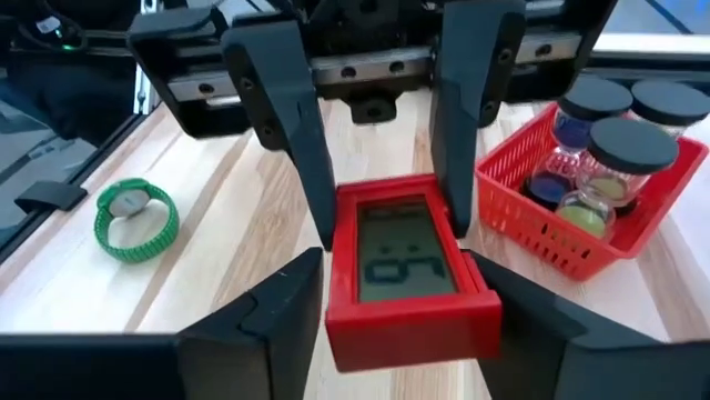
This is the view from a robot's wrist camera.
How much lateral travel brings the tool tip in line with the watch at (124, 199)?
8.1 inches left.
how far in front of the tool tip is the green strap, along the approach
Around 5.9 inches.
How deep is the black round disc at (632, 146) relative to the fingertips, in the gripper's pointing direction?
Around 4.3 inches.
Which side would I find the black round disc at (632, 146) on relative to my fingers, left or right?
Right.
Could you work out how far sideways the hand has to go to line up with the green strap?
7.2 inches left.
With 10 inches more along my pointing direction, would I still be short of the watch at (124, 199)?
No.
I'd like to know the vertical offset, gripper frame, from my fingers' line to the black round disc at (632, 146).
0.5 inches up.
